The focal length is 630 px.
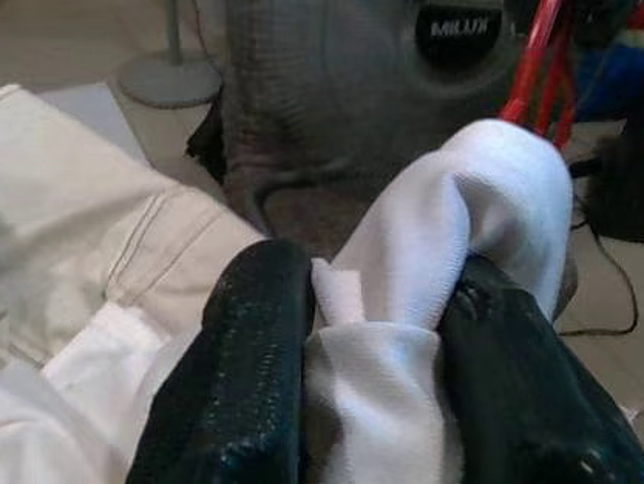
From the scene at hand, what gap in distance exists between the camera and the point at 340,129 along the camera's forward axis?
2.660ft

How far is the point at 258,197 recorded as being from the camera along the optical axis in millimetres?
915

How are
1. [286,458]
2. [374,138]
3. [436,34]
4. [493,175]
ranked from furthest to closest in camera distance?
[374,138] → [436,34] → [493,175] → [286,458]

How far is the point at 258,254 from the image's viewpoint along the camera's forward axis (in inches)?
3.27

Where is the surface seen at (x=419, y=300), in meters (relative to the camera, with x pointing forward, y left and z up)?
(0.078, -0.012, -0.007)

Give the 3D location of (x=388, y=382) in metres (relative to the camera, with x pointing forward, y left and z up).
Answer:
(0.073, -0.008, -0.016)

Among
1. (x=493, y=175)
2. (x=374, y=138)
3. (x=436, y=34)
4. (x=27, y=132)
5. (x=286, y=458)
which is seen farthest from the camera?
(x=374, y=138)

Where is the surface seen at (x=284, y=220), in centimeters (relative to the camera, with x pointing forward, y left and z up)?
(90.1, 5.5, 3.1)

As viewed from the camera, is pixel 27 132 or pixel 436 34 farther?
pixel 436 34

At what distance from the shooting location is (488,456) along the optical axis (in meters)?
0.063

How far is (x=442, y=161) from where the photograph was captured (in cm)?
8.6

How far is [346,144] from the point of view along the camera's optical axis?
2.744ft

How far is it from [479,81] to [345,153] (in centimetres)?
22.4

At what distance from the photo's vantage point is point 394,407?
7.2 cm

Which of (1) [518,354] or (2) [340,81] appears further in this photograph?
(2) [340,81]

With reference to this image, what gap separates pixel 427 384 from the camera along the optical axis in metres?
0.074

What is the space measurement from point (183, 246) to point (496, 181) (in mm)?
321

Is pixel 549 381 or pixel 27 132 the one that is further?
pixel 27 132

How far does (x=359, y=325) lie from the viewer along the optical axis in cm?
7.6

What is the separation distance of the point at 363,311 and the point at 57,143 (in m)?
0.458

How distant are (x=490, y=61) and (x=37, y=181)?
481 mm

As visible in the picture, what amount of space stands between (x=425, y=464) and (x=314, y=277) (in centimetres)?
2.9

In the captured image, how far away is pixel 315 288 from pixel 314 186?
0.872 metres
